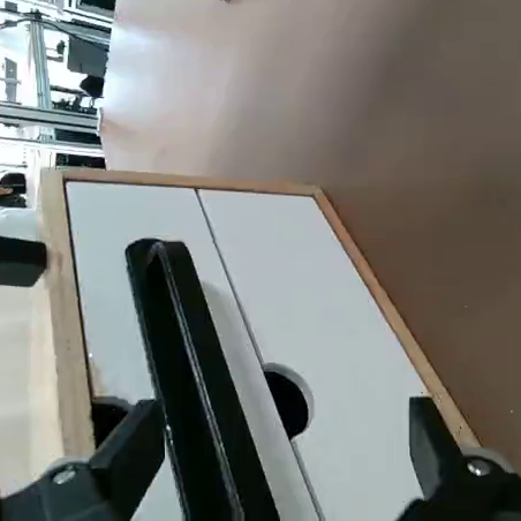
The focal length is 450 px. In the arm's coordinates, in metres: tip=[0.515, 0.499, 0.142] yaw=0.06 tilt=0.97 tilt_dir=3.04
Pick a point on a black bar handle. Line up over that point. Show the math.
Black bar handle: pixel (185, 348)
Going straight down, the gripper lands at: (520, 348)
Gap right in the image ≈ -0.060 m
Gap up in the image ≈ 0.011 m
Image right, in the arm's axes = (cos(yaw), sin(yaw)) = (cos(0.06), sin(0.06)) = (0.998, 0.060)
Image up, in the arm's axes = (-sin(yaw), cos(yaw)) = (-0.060, 0.998)
Move = gap right * image right + gap up * image up = -0.060 * (0.998, 0.060) + 0.011 * (-0.060, 0.998) = (-0.061, 0.007) m
Target = tip + move = (0.515, 0.499) + (-0.061, 0.007) = (0.454, 0.506) m
Distance to move = sqrt((-0.061)^2 + 0.007^2) = 0.061 m
Already lined up (within 0.02 m)? 0.061 >= 0.02, so no
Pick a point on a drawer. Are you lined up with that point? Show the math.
Drawer: pixel (289, 348)
Going straight down, the gripper lands at: (520, 348)
Gap right in the image ≈ -0.079 m
Gap up in the image ≈ -0.001 m
Image right, in the arm's axes = (cos(yaw), sin(yaw)) = (cos(0.06), sin(0.06)) = (0.998, 0.060)
Image up, in the arm's axes = (-sin(yaw), cos(yaw)) = (-0.060, 0.998)
Move = gap right * image right + gap up * image up = -0.079 * (0.998, 0.060) + (-0.001) * (-0.060, 0.998) = (-0.079, -0.006) m
Target = tip + move = (0.515, 0.499) + (-0.079, -0.006) = (0.436, 0.493) m
Distance to move = sqrt((-0.079)^2 + (-0.006)^2) = 0.079 m
Lined up (within 0.02 m)? 0.079 >= 0.02, so no
